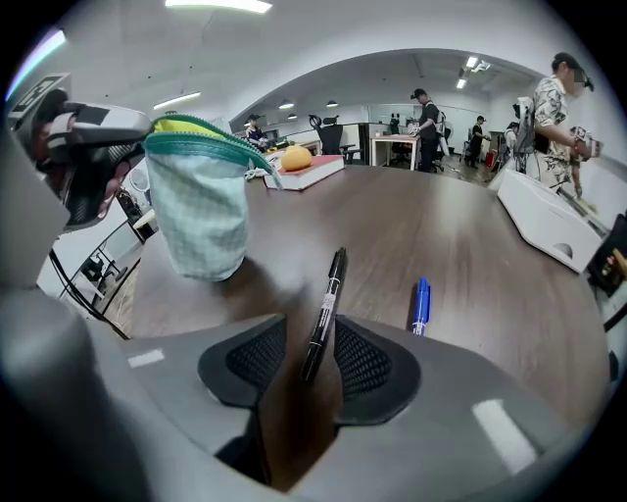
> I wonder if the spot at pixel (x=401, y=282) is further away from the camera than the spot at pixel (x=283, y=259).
No.
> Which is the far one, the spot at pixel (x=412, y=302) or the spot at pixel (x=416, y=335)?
My answer is the spot at pixel (x=412, y=302).
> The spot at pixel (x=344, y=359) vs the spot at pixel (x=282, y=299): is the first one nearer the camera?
Yes.
